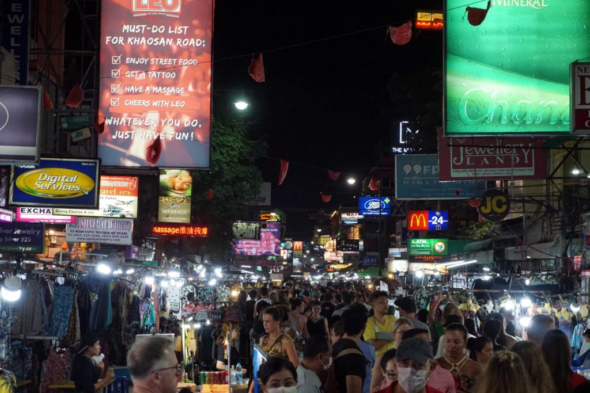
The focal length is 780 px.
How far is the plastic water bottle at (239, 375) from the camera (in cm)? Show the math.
Endpoints: (239, 363), (239, 383)
Real span ~ 29.6 cm
Span in the image = 383 - 363 = 20 px
Distance from the camera = focal length * real span / span in the image = 780 * 29.6 / 20 = 1154.4 cm
